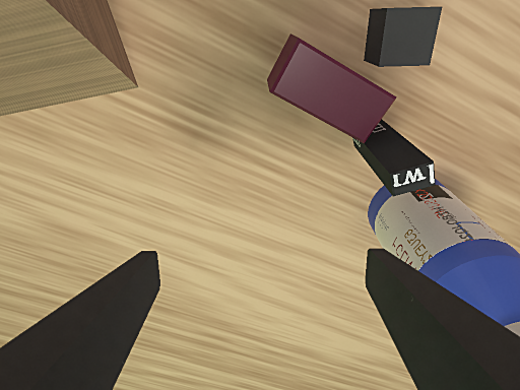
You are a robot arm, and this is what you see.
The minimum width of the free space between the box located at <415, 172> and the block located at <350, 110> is 0.005 meters.
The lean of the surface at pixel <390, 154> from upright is 0°.
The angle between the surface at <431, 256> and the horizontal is 89°.
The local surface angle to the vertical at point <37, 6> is 36°.
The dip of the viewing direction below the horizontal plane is 61°.
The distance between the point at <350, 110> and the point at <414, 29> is 0.047 meters.
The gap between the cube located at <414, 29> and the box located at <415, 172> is 0.033 meters.
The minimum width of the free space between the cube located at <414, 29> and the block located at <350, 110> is 0.008 meters.
